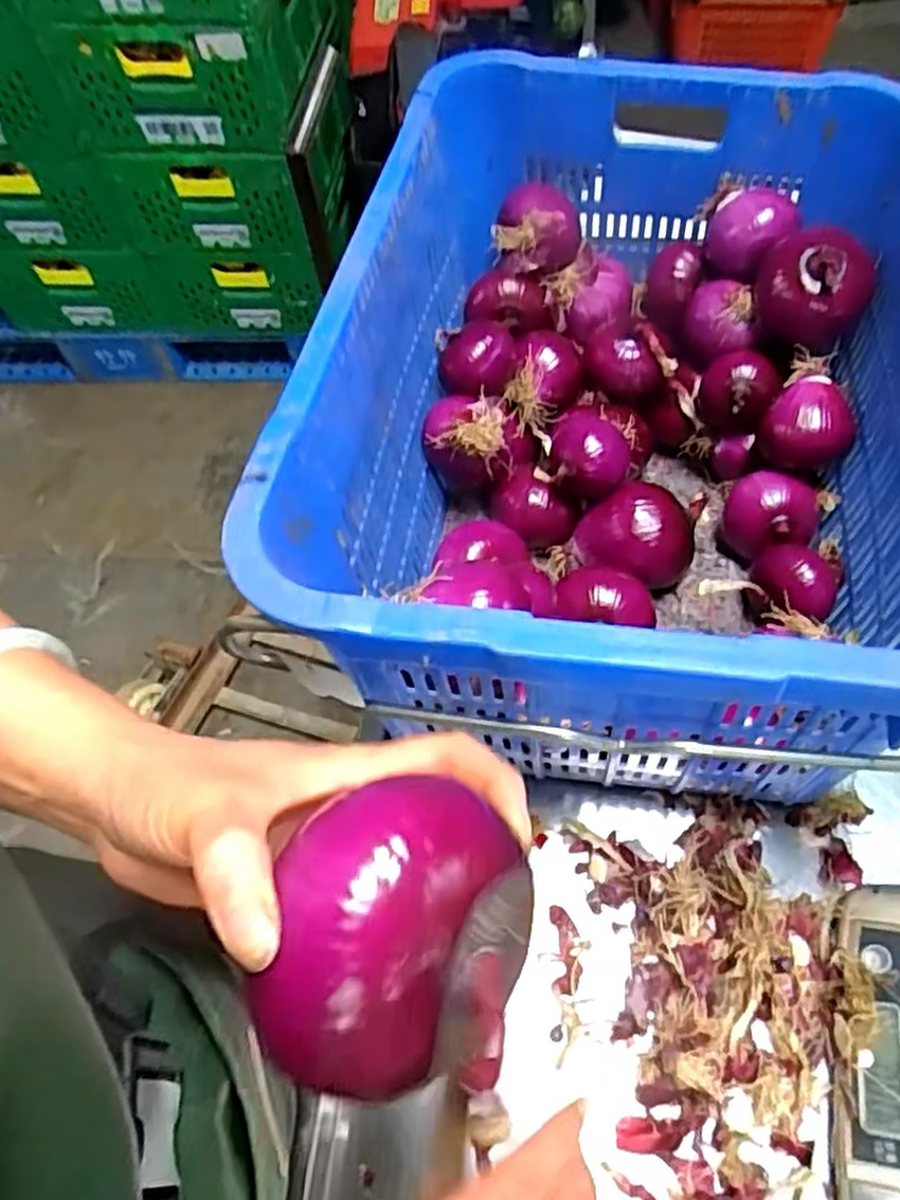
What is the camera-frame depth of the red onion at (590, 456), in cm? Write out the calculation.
Opposite edges: (589, 411), (590, 502)
Actual span across the line of sight: about 7.9 cm
Span in pixels = sqrt((590 - 589)^2 + (502 - 411)^2) = 91 px
Focal length: about 760 px
Distance from the camera = focal length * actual span / span in pixels = 760 * 7.9 / 91 = 66.0 cm
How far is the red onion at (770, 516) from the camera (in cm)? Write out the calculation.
Opposite edges: (720, 516), (821, 516)
Actual span across the line of sight: about 9.3 cm
Span in pixels = 821 - 720 = 101 px
Distance from the camera = focal length * actual span / span in pixels = 760 * 9.3 / 101 = 70.0 cm
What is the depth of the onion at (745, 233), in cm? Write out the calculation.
Opposite edges: (780, 191), (709, 269)
Actual span across the line of sight: about 9.8 cm
Span in pixels = sqrt((780 - 709)^2 + (269 - 191)^2) = 105 px
Distance from the camera = focal length * actual span / span in pixels = 760 * 9.8 / 105 = 70.9 cm
